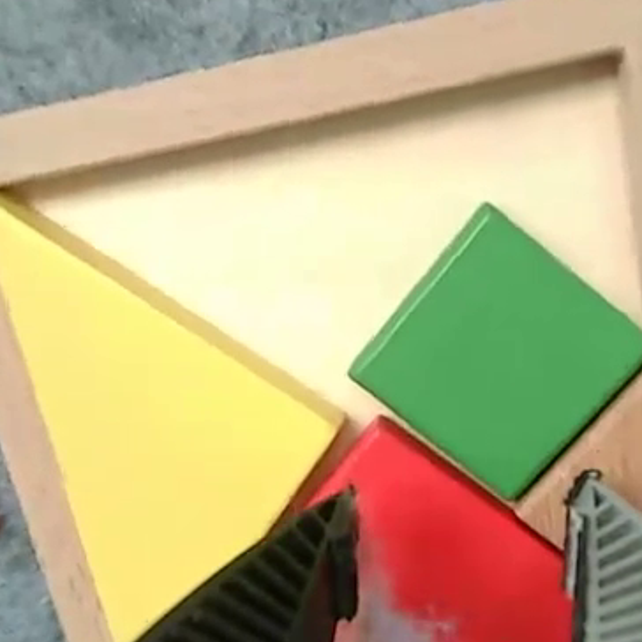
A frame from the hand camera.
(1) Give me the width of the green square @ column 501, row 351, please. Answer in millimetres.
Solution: It's about 35 millimetres across.
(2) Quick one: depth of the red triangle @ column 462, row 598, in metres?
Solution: Maybe 0.136 metres.
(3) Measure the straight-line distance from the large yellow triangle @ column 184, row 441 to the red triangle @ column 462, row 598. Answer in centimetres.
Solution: Estimated: 5.4 centimetres.
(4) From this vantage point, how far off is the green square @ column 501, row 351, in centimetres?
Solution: Roughly 12.6 centimetres.
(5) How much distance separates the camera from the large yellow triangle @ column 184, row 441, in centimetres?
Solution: The depth is 13.1 centimetres.
